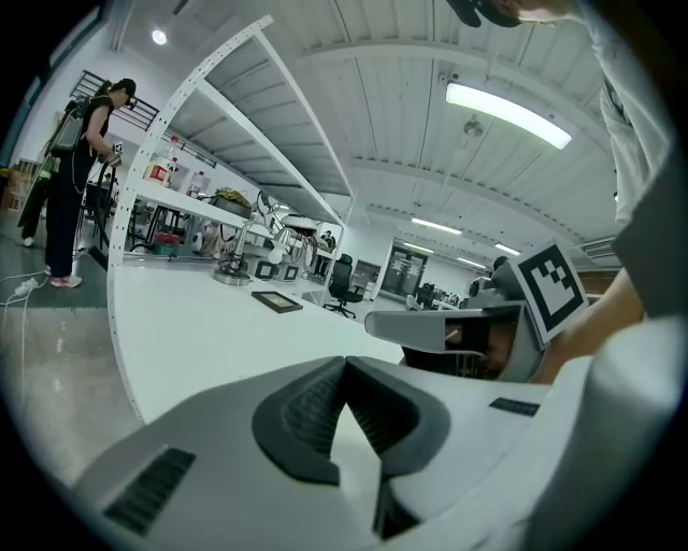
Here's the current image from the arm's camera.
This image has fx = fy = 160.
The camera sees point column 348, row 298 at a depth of nine feet.
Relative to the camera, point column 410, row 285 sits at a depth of fifteen feet.
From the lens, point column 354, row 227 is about fifteen feet away.
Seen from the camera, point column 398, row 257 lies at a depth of fifteen feet.
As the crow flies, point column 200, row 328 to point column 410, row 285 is sixteen feet.
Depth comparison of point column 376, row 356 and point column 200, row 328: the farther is point column 376, row 356.
